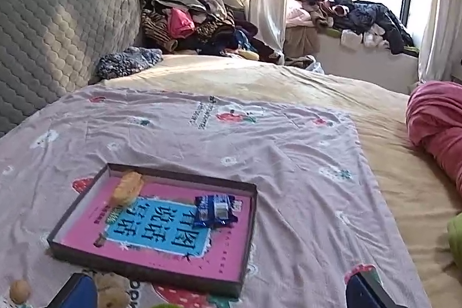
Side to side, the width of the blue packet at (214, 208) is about six centimetres.
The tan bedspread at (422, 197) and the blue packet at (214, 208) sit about fifty-one centimetres from each other.
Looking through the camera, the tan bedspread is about sixty-one centimetres away.
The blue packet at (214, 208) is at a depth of fifty centimetres.
